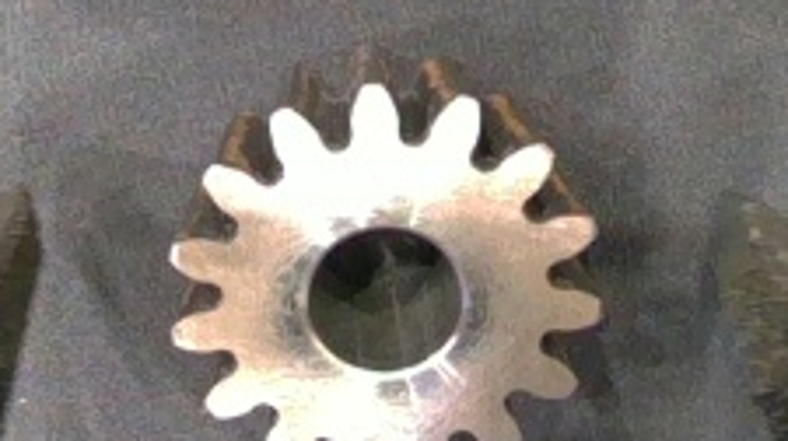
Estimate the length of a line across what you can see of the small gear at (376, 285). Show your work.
True span ≈ 3.8 cm
Opposite edges: (265, 404), (525, 129)
Apparent span = √((525 − 265)² + (404 − 129)²) = 378 px
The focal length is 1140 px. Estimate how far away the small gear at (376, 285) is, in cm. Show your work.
Distance from the camera = focal length × true span / apparent span = 1140 × 3.8 / 378 = 11.5 cm
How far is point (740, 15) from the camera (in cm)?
12.6
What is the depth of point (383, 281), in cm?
12.5
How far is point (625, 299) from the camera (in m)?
0.14
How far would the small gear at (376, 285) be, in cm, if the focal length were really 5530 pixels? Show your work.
Distance from the camera = focal length × true span / apparent span = 5530 × 3.8 / 378 = 55.6 cm
